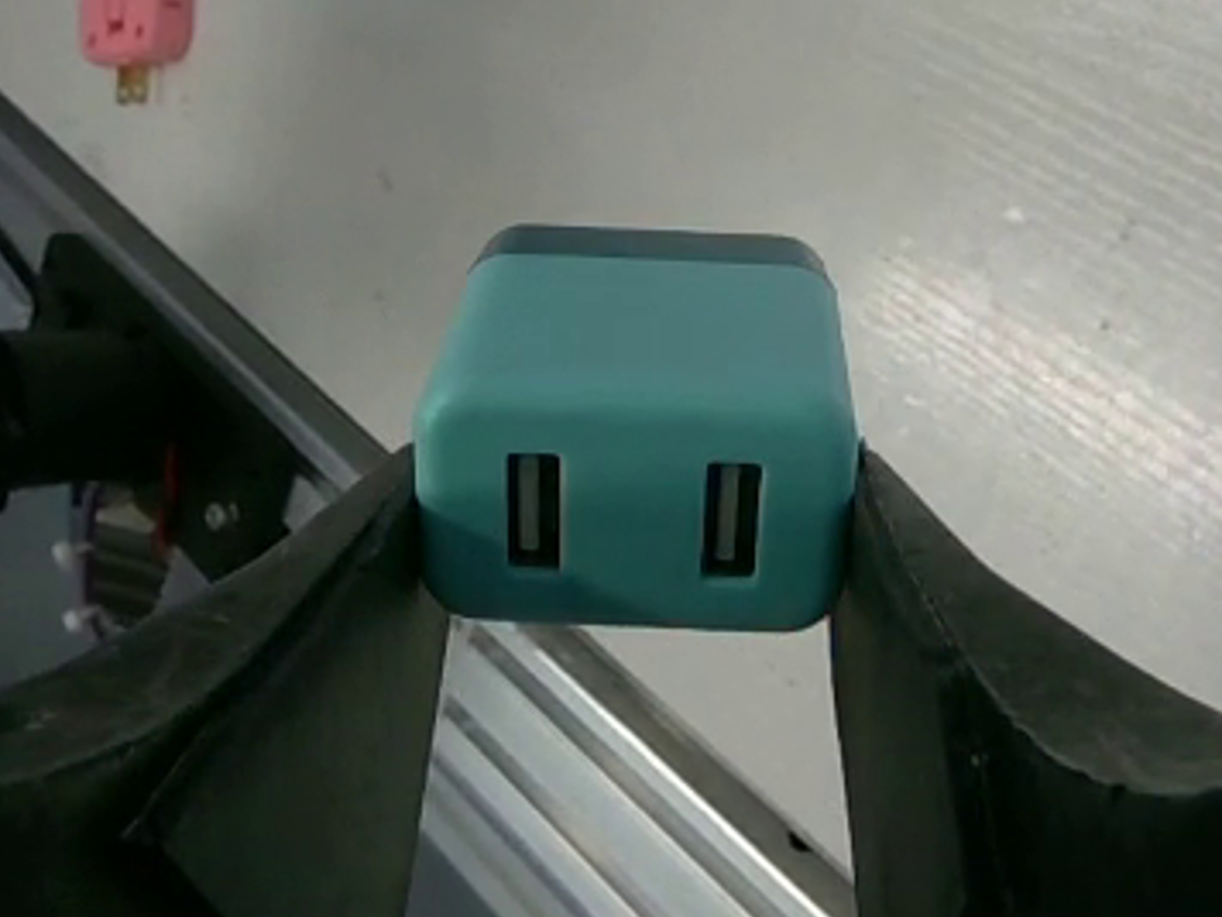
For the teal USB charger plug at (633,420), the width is 0.040 meters.
